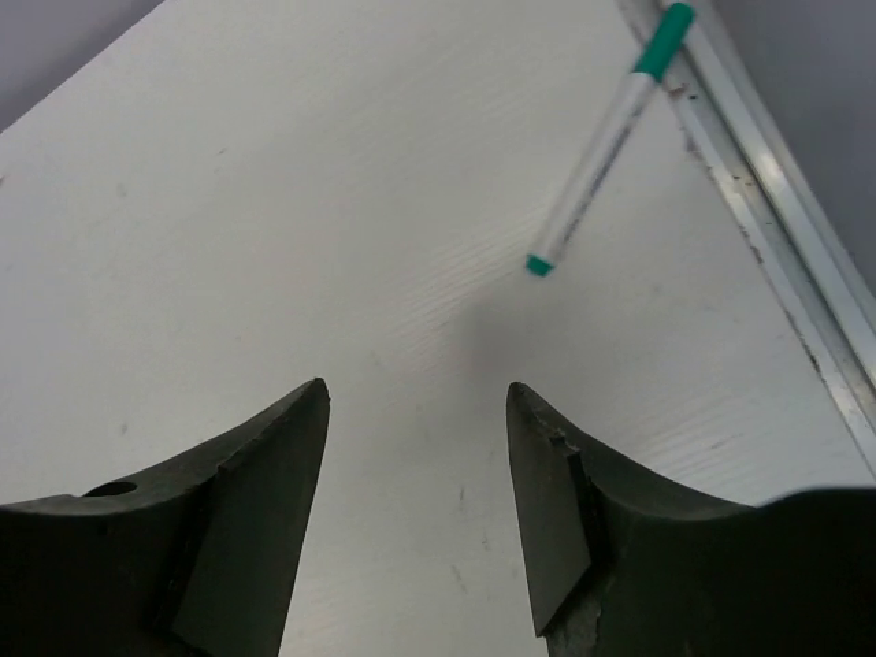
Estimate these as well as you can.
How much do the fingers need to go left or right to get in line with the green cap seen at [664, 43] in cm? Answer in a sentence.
To be in line with the green cap seen at [664, 43], the fingertips should slide 9.8 centimeters to the right.

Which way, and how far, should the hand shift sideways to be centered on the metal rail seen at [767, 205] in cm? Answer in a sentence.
Relative to the jaws, the side-to-side position of the metal rail seen at [767, 205] is 14.6 centimeters to the right.

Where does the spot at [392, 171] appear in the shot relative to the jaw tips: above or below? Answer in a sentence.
In the shot, the spot at [392, 171] is above the jaw tips.

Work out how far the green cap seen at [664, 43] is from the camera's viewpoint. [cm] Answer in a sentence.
The green cap seen at [664, 43] appears at a camera distance of 21.8 centimeters.

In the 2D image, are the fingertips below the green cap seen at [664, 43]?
Yes.

